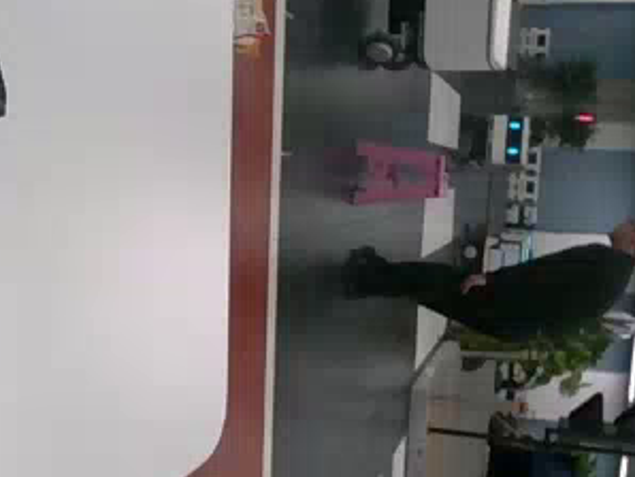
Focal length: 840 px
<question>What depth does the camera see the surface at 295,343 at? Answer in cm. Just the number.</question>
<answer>356</answer>
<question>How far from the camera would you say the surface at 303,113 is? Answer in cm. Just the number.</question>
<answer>348</answer>
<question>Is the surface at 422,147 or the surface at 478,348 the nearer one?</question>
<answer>surface at 422,147</answer>
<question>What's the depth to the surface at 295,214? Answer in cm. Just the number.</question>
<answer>346</answer>
